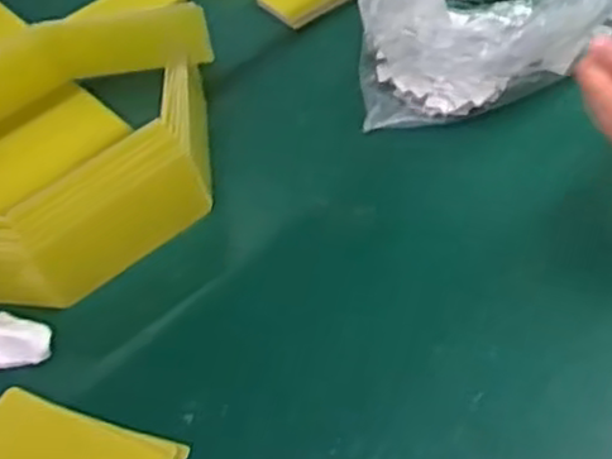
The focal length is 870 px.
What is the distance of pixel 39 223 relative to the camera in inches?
25.03

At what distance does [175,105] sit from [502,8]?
276 mm

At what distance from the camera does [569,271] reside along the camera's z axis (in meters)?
0.645

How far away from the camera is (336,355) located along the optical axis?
24.30 inches

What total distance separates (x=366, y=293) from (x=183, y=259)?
147 millimetres

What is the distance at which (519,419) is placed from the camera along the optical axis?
0.552 meters

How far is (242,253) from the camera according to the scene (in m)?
0.695

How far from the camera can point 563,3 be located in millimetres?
704

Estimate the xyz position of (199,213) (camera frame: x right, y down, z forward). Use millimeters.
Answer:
(-85, -13, 713)

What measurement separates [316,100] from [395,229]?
0.522ft

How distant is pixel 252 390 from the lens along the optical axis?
608mm

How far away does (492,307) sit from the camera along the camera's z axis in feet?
2.037

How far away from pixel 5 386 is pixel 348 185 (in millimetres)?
298

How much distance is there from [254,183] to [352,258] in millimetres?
118

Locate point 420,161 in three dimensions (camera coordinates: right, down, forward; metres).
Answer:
(0.098, -0.058, 0.740)

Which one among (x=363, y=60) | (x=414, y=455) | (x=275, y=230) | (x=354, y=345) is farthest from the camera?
(x=363, y=60)

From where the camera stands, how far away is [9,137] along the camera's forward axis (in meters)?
0.815

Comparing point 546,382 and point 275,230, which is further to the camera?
point 275,230

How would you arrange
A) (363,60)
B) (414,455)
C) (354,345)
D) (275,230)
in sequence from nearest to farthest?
(414,455)
(354,345)
(275,230)
(363,60)

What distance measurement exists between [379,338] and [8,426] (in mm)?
254

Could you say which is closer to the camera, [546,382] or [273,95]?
[546,382]

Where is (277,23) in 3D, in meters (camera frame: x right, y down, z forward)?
(-0.028, -0.207, 0.883)

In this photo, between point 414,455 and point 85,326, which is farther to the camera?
point 85,326
